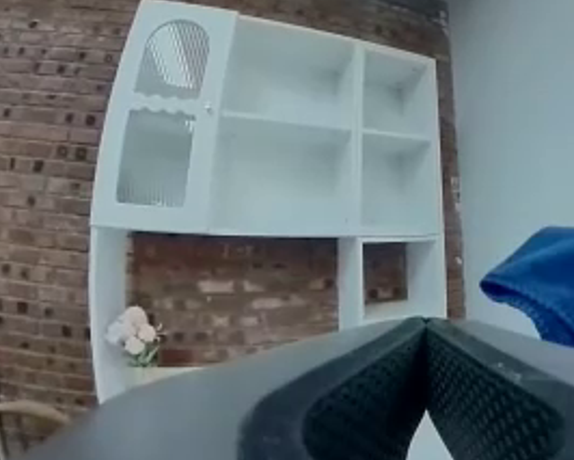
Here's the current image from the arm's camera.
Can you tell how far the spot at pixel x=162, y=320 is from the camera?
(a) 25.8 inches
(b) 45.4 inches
(b) 45.4 inches
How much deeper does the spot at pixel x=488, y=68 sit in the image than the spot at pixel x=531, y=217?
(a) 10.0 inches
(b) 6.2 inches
(b) 6.2 inches
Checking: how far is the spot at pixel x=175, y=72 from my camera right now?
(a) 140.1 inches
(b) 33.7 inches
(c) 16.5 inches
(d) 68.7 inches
(b) 33.7 inches
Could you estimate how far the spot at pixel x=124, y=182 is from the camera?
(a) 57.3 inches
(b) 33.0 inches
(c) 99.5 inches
(b) 33.0 inches
